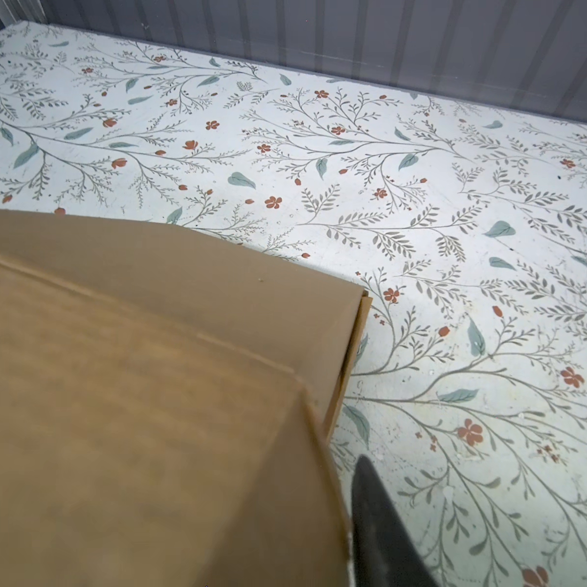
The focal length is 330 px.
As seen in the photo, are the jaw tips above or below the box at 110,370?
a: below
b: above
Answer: a
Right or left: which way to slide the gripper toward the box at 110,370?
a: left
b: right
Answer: a
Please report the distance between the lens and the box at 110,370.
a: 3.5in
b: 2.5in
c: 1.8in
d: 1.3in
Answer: b
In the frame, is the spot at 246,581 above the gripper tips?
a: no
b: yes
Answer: a
